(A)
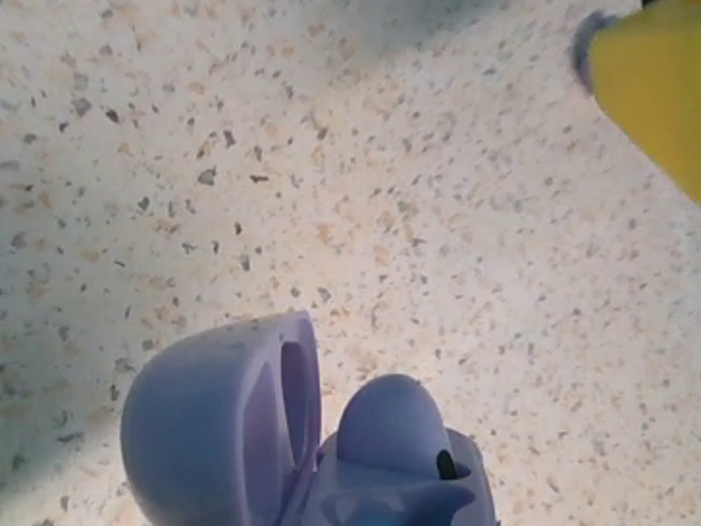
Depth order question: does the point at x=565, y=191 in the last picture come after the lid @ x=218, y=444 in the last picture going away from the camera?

yes

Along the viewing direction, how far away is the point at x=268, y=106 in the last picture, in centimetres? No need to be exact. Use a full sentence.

Relative to the camera, the point at x=268, y=106 in the last picture sits at a depth of 16cm.

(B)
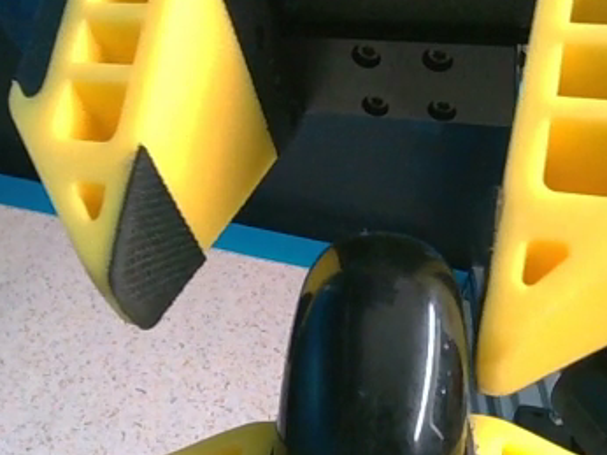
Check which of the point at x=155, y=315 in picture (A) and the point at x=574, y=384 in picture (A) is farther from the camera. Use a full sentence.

Between the point at x=155, y=315 in picture (A) and the point at x=574, y=384 in picture (A), the more distant from the lens is the point at x=574, y=384 in picture (A).

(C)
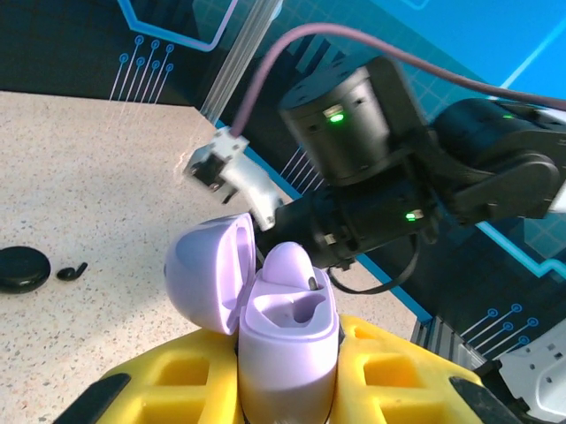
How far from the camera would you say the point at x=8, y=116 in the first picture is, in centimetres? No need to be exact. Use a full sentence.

The camera depth at the point at x=8, y=116 in the first picture is 13cm.

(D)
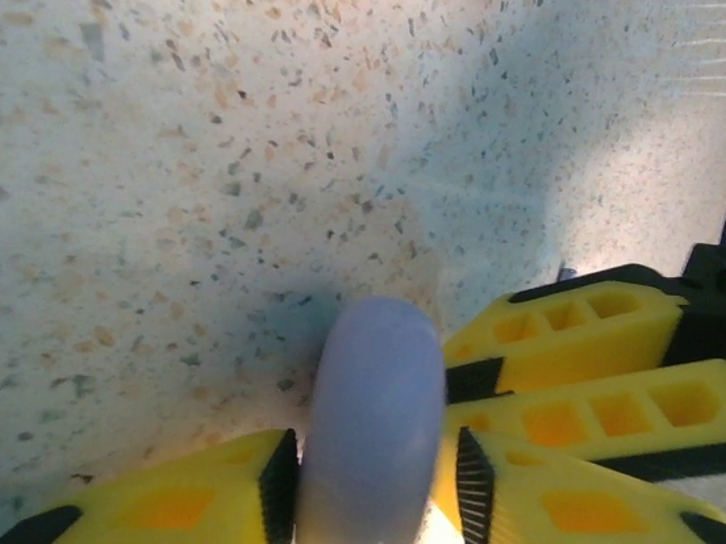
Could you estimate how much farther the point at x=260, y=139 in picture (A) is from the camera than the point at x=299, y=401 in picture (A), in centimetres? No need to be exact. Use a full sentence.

Compared with the point at x=299, y=401 in picture (A), the point at x=260, y=139 in picture (A) is farther from the lens by 7cm.

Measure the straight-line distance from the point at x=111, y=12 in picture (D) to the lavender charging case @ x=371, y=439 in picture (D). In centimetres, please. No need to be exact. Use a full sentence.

The point at x=111, y=12 in picture (D) and the lavender charging case @ x=371, y=439 in picture (D) are 7cm apart.

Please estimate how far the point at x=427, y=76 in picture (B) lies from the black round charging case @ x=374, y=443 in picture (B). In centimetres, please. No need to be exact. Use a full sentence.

The distance of the point at x=427, y=76 in picture (B) from the black round charging case @ x=374, y=443 in picture (B) is about 10cm.

